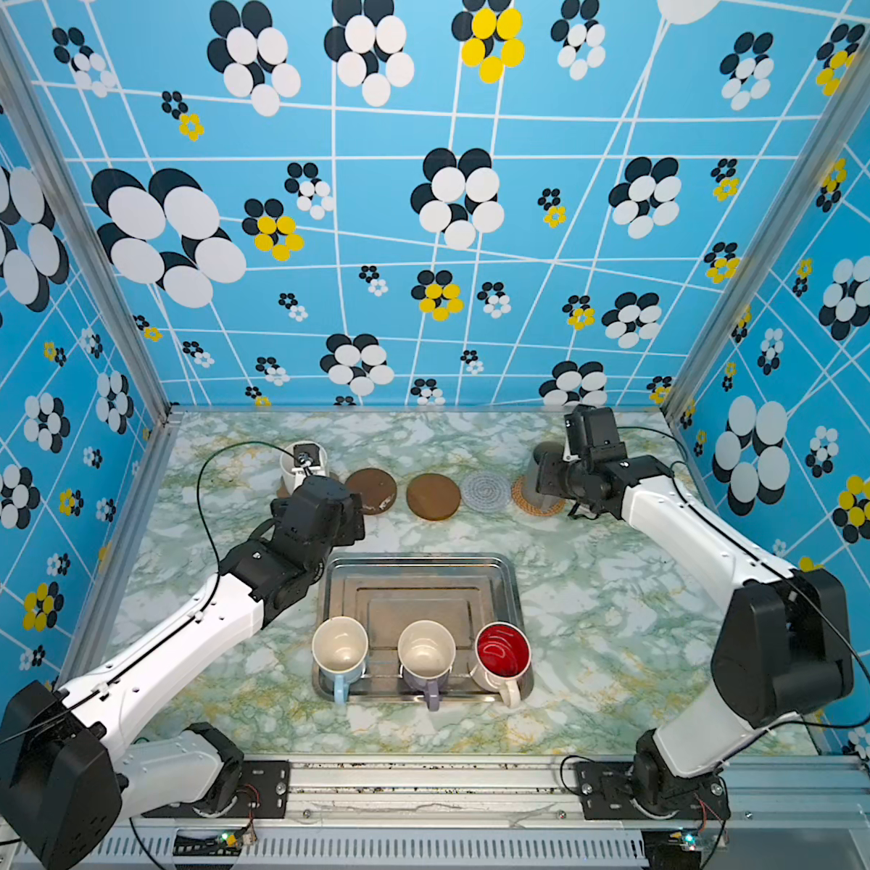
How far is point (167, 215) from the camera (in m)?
0.926
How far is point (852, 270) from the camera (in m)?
0.790
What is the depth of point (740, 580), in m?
0.481
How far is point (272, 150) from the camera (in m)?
0.842
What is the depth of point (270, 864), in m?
0.708
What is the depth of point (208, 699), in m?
0.836
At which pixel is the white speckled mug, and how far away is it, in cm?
(298, 461), 67.3 cm
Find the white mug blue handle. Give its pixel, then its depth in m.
(340, 647), 0.869 m
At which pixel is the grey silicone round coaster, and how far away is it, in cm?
(484, 491), 107.5 cm
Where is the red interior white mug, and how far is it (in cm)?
(503, 650), 85.9 cm
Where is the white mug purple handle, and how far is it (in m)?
(426, 650), 0.870 m
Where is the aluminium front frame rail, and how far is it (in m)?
(367, 813), 0.739 m
